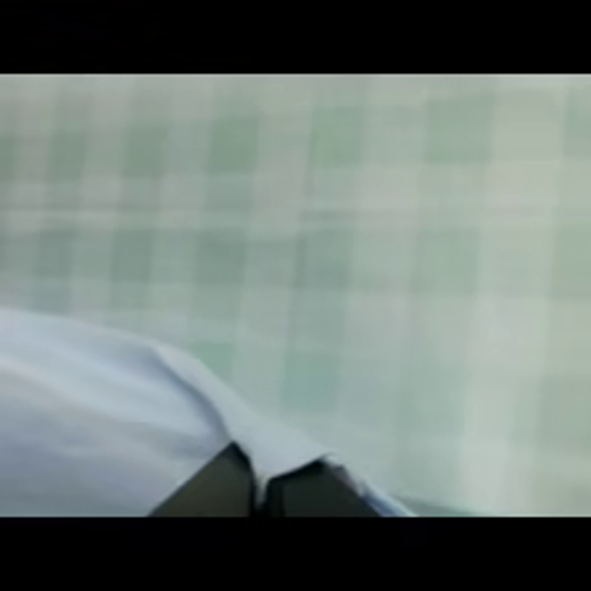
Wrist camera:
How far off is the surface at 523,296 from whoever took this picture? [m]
0.352
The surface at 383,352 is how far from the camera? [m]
0.387
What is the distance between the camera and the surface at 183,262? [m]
0.459
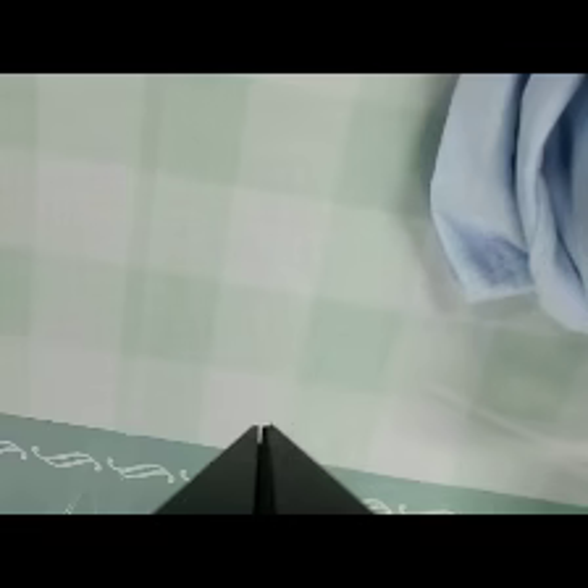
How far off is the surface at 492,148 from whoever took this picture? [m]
0.237
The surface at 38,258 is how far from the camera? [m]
0.264
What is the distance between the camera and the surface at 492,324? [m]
0.268
